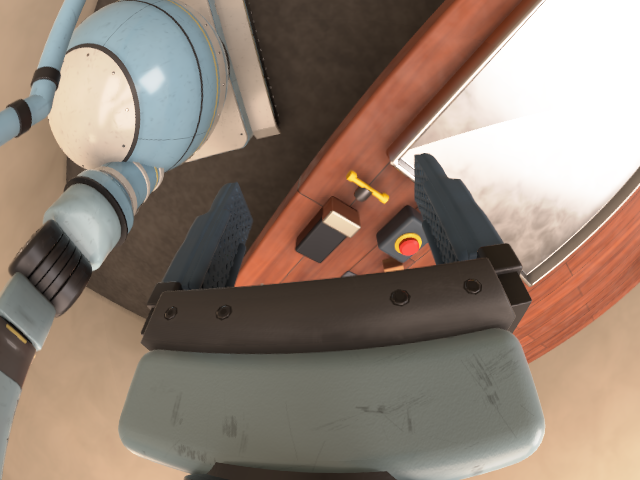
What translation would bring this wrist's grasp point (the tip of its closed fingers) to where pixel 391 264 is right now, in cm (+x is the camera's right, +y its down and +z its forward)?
(13.8, 7.7, 39.7)

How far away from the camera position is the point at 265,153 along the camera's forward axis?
1257 mm

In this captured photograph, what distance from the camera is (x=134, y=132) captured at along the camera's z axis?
465 mm

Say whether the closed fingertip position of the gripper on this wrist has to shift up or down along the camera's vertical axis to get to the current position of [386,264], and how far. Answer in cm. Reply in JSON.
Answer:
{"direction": "down", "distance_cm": 7.7}

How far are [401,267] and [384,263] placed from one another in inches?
1.42

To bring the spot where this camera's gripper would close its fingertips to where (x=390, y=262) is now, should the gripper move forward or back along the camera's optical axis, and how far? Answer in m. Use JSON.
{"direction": "forward", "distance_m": 0.402}

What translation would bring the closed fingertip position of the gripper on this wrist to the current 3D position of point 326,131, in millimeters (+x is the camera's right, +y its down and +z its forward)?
(25, -451, 1031)

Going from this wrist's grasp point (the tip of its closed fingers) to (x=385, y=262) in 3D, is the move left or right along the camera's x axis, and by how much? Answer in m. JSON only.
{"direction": "right", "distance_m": 0.128}

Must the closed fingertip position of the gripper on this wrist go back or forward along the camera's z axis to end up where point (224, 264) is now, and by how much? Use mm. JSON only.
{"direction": "back", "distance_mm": 28}

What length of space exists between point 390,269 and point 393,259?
24mm

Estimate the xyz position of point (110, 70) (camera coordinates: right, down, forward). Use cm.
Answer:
(-40.2, -32.5, 36.5)

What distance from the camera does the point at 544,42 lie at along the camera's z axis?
252mm

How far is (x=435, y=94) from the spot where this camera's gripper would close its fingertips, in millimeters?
317

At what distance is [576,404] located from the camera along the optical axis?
1.13 meters

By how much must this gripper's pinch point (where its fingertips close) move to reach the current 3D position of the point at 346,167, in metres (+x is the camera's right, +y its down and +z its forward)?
(0.038, -0.087, 0.287)

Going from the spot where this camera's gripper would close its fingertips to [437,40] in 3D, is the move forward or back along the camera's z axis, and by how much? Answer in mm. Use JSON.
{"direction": "forward", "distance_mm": 145}

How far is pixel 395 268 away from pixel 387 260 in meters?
0.03

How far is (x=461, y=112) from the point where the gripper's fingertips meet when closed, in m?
0.33

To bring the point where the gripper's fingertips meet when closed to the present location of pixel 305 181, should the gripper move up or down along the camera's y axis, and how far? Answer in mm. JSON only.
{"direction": "up", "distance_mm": 69}

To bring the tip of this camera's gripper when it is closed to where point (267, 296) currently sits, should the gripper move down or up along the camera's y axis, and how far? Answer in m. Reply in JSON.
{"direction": "down", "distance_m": 0.042}
